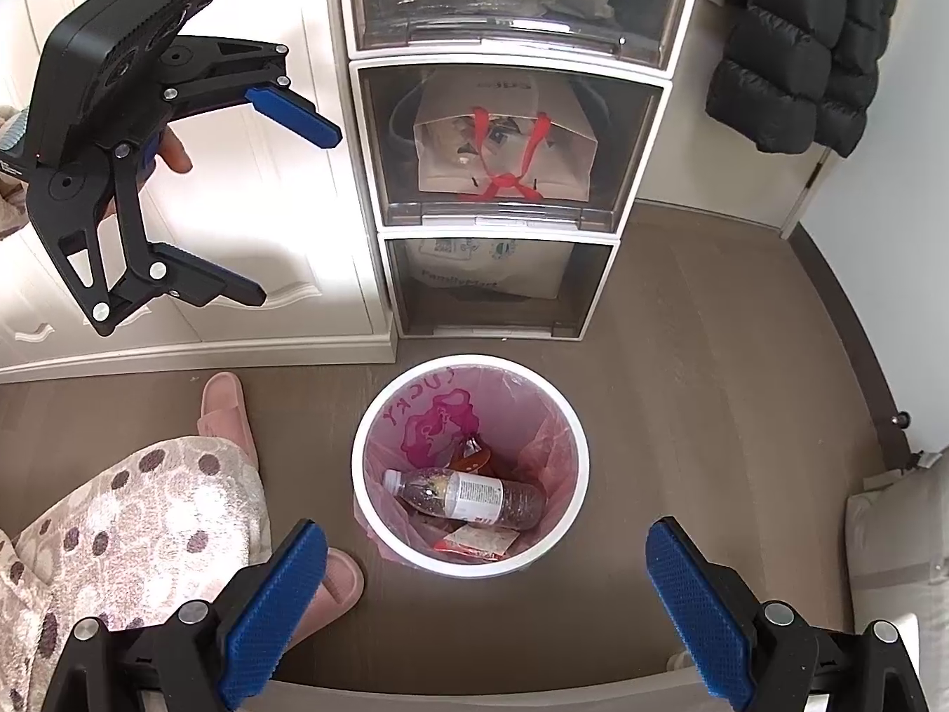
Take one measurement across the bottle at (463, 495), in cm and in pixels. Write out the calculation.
Real size ≈ 6.0 cm
Edge pixels: (459, 519), (467, 473)
Apparent size = sqrt((467 - 459)^2 + (519 - 473)^2) = 47 px
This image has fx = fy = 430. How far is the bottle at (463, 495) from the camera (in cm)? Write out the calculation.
Depth = focal length * real size / apparent size = 430 * 6.0 / 47 = 54.9 cm
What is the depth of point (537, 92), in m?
0.456
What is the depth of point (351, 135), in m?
0.432
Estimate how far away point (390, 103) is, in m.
0.444
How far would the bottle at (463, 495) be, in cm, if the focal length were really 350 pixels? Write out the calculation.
Depth = focal length * real size / apparent size = 350 * 6.0 / 47 = 44.7 cm
